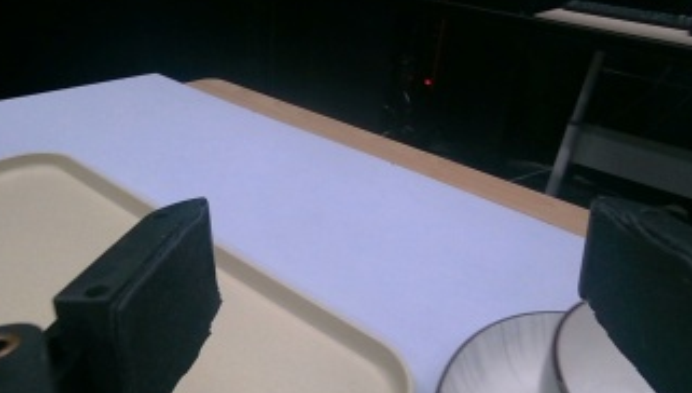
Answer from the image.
<question>Which one is less deep in the scene, the spot at (x=501, y=204) or the spot at (x=376, y=61)?</question>
<answer>the spot at (x=501, y=204)</answer>
<question>Of the spot at (x=348, y=221) and the spot at (x=255, y=318), which has the smaller depth?</question>
<answer>the spot at (x=255, y=318)</answer>
<question>If I'm looking through this camera, how far away is the spot at (x=386, y=193)?</question>
<answer>~425 millimeters</answer>
<question>Find the distance between the spot at (x=91, y=329) and the camera.</question>
<answer>~63 millimeters</answer>
<question>How far into the scene is the spot at (x=417, y=87), counting from the camera?</question>
<answer>~2037 millimeters</answer>
